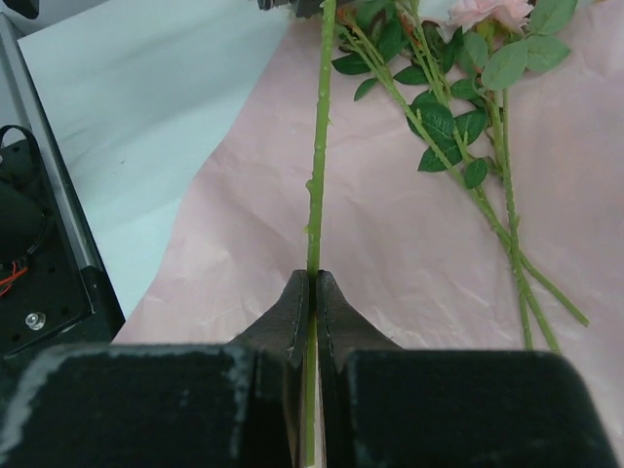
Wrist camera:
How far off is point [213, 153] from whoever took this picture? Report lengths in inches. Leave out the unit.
13.9
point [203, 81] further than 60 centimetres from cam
no
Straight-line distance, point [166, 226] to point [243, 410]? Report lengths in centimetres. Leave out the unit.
32.6
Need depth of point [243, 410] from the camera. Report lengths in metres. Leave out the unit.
0.034
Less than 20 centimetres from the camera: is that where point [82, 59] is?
no
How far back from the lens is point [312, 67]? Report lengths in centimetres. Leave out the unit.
39.0
